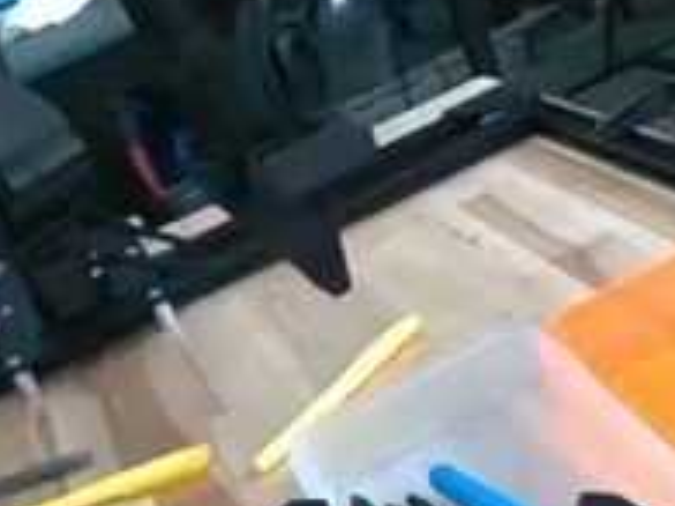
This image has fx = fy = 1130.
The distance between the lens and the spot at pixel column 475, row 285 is 672mm.
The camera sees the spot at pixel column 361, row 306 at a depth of 701mm.
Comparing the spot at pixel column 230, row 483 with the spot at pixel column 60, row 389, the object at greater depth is the spot at pixel column 60, row 389.
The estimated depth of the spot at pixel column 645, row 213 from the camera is 674mm.
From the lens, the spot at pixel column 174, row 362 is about 724mm away.
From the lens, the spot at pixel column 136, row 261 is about 795mm away.
